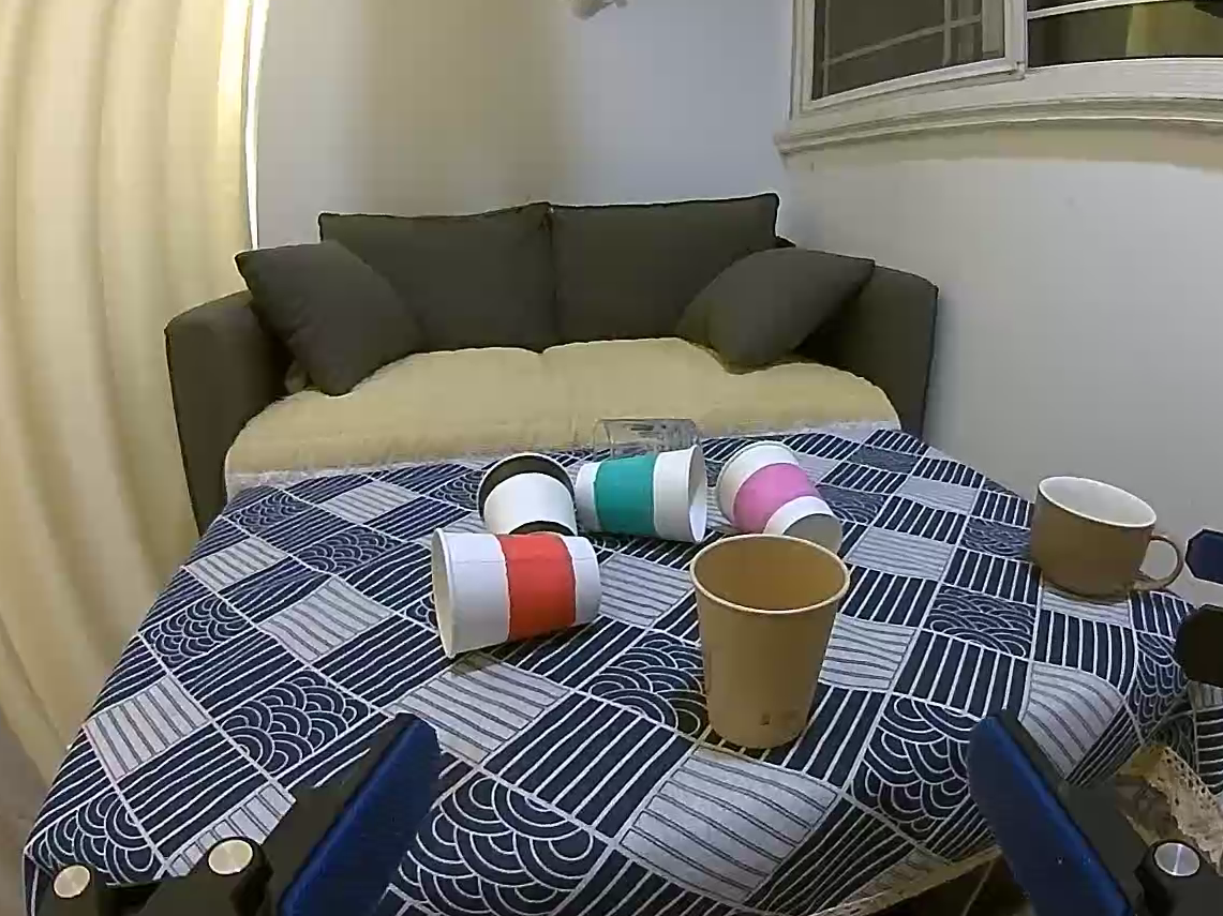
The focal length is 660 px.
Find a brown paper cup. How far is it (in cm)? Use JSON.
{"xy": [766, 640], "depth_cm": 27.3}
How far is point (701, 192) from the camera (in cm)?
154.4
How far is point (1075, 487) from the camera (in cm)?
47.5
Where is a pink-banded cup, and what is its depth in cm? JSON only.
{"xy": [775, 495], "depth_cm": 46.6}
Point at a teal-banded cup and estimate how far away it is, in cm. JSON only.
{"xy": [643, 493], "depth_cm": 48.1}
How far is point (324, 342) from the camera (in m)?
0.969
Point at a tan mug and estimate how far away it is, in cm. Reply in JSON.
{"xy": [1097, 536], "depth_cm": 41.6}
